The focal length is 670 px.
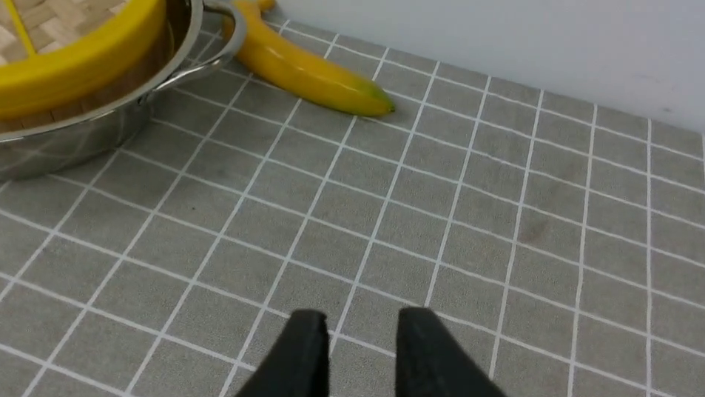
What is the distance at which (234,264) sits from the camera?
0.44 metres

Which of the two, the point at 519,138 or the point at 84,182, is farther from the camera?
the point at 519,138

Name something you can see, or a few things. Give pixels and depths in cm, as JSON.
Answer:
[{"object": "pot", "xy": [38, 142], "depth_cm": 41.1}]

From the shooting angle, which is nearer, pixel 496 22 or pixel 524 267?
pixel 524 267

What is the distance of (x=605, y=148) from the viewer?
56.2cm

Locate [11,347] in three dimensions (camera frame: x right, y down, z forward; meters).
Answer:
(-0.195, 0.085, 0.385)

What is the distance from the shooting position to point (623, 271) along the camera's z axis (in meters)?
0.48

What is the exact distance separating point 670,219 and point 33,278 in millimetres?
452

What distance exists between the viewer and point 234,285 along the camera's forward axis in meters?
0.43

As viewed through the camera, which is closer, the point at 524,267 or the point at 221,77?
the point at 524,267

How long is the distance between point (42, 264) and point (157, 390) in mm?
117

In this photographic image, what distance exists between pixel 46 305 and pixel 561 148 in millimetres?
401

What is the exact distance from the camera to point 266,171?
0.50m

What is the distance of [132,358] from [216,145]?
178mm

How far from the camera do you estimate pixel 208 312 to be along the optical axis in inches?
16.30

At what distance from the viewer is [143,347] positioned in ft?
1.29

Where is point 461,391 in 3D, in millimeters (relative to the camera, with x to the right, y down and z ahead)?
(14, 25, 88)

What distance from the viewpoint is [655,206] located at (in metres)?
0.53
